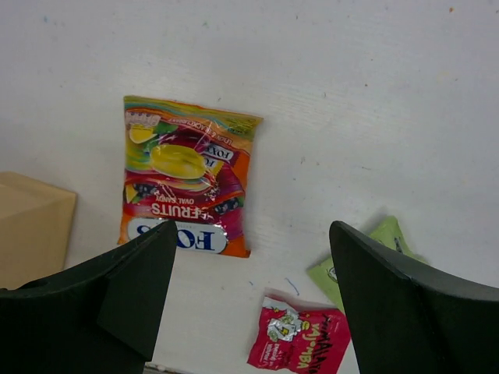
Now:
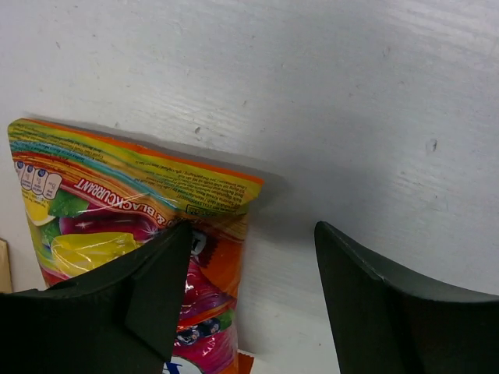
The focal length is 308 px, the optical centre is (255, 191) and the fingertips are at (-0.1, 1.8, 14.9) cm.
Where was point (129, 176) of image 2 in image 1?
[197, 116]
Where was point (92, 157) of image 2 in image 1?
[174, 110]
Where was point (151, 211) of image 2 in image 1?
[209, 131]
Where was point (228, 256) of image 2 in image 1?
[244, 162]
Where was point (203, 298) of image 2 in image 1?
[230, 184]
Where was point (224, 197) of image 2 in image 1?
[243, 124]
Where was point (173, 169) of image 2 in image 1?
[218, 114]
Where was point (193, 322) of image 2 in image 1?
[224, 199]
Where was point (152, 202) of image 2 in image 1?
[211, 124]
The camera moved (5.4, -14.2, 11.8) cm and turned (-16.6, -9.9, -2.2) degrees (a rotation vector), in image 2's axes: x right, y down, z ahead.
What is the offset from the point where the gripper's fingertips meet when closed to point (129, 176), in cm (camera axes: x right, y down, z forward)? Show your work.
Same point in image 1: (197, 116)
Lens distortion: small
Corrected for the turn = (197, 116) rotated by (16.6, 9.9, 2.2) degrees = (253, 12)
Shift in y = 12 - 176 = -164 px
Pixels from centre = 12 - 191 = -179 px
Depth = (focal length * move down - pixels from centre * move ahead) / shift = (308 * (-14.2) - (-179) * 11.8) / (-164) = (-4373.6 - (-2112.2)) / (-164) = -2261.4 / (-164) = 13.8 cm
Right of the camera = (x - centre x) * depth / focal length = (129 - 255) * 13.8 / 308 = -5.6 cm
Down from the camera = (y - centre y) * depth / focal length = (176 - 191) * 13.8 / 308 = -0.7 cm
Offset = (right, down, depth) - fingertips = (-5.6, -0.7, 13.8) - (-0.1, 1.8, 14.9) = (-5.5, -2.5, -1.1) cm
Would closing now pinch that exact spot? no
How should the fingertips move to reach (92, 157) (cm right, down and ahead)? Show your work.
Same point in image 1: (174, 110)
Lens distortion: small
Corrected for the turn = (174, 110) rotated by (16.6, 9.9, 2.2) degrees = (228, 5)
Shift in y = 5 - 157 = -152 px
Pixels from centre = 5 - 191 = -186 px
Depth = (focal length * move down - pixels from centre * move ahead) / shift = (308 * (-14.2) - (-186) * 11.8) / (-152) = (-4373.6 - (-2194.8)) / (-152) = -2178.8 / (-152) = 14.3 cm
Right of the camera = (x - centre x) * depth / focal length = (92 - 255) * 14.3 / 308 = -7.6 cm
Down from the camera = (y - centre y) * depth / focal length = (157 - 191) * 14.3 / 308 = -1.6 cm
Offset = (right, down, depth) - fingertips = (-7.6, -1.6, 14.3) - (-0.1, 1.8, 14.9) = (-7.5, -3.4, -0.6) cm
Would closing now pinch that exact spot? no
